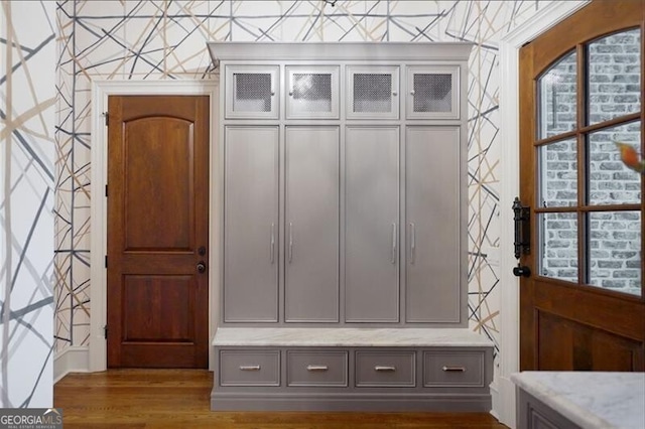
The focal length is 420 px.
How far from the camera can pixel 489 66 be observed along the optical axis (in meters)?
2.61

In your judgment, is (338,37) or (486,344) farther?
(338,37)

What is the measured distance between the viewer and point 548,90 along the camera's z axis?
2109 millimetres

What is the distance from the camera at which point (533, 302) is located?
220 cm

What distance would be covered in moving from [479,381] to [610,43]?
6.44 ft

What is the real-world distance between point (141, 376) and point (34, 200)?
279 centimetres

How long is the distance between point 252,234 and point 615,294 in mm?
1982

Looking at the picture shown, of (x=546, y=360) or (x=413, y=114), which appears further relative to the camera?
(x=413, y=114)

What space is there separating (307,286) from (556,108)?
69.0 inches

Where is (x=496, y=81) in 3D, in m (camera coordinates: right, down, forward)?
(1.05, -0.81, 2.53)

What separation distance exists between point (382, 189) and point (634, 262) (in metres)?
1.50

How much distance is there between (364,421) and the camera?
246 cm

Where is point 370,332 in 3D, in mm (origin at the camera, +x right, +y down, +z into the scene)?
(313, 775, 2734)

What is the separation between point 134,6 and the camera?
10.4ft

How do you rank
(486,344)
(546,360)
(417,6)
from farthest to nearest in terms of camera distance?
(417,6) > (486,344) > (546,360)

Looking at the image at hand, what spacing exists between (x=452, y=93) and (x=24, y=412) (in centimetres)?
277

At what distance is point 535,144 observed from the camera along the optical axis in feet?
7.20

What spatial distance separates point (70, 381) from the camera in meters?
2.97

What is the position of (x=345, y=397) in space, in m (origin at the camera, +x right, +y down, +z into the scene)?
(0.14, 1.13, 2.58)

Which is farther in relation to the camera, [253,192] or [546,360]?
[253,192]

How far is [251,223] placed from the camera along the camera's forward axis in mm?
2777

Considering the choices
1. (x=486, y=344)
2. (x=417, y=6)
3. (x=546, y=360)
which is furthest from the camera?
(x=417, y=6)

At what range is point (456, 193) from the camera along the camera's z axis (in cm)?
280
